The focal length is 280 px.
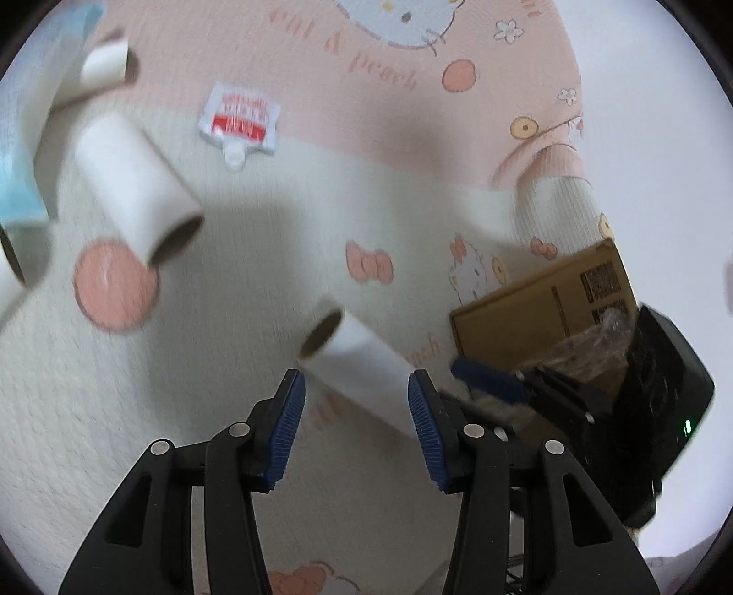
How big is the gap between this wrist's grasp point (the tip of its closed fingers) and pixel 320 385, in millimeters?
53

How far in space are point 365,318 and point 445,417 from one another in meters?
0.14

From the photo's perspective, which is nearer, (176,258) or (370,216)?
(176,258)

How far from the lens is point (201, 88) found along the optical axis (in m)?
0.16

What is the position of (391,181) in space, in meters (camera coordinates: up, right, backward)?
(0.150, 0.036, -0.318)

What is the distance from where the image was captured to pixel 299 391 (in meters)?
0.11

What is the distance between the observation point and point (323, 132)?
0.847 feet

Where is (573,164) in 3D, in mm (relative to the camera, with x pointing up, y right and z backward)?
(273, 414, -379)

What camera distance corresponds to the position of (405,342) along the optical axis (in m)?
0.24

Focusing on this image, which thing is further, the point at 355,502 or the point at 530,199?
the point at 530,199

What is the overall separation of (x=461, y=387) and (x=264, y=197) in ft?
0.84

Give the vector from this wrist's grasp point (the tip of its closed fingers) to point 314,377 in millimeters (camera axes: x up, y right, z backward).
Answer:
(-11, -30, -42)

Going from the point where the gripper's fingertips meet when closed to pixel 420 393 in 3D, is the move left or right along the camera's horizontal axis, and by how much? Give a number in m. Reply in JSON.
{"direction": "right", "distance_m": 0.023}

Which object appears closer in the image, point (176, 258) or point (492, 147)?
point (176, 258)

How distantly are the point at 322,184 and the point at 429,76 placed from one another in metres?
0.24

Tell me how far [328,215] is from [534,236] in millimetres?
438

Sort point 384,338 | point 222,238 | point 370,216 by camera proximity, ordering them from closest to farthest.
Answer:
point 222,238
point 384,338
point 370,216

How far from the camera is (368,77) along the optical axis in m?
0.25

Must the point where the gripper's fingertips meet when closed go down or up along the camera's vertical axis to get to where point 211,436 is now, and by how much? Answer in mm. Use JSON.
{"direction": "down", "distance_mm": 34}

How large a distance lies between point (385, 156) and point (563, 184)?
36.6cm

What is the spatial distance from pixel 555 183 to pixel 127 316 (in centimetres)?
62.8

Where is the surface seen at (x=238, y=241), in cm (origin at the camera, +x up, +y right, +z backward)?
(4.1, -8.0, -16.7)

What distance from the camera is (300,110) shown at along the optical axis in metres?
0.24

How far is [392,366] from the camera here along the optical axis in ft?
0.53

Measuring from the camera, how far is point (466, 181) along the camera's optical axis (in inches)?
18.61

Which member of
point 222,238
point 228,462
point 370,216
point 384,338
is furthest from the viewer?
point 370,216

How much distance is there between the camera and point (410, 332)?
0.812 feet
